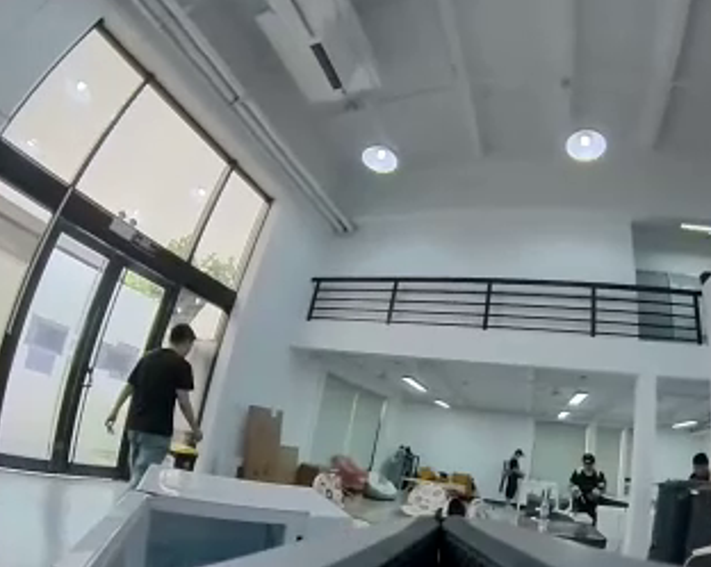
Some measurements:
Q1. I want to know how far the point at (190, 518) is from the camera. A rough figure will do. Tell me briefly.
A1. Around 0.6 m.

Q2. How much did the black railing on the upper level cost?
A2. The photo can't tell us.

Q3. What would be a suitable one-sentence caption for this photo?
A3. A person in a dark T-shirt walks by the glass doors of a bright, high-ceilinged workspace while others are busy in the background.

Q4. what depth is the spot at pixel (322, 285) at
A rough figure will do. Tell me briefly.
A4. Roughly 6.0 m from the viewpoint.

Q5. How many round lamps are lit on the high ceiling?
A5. Two

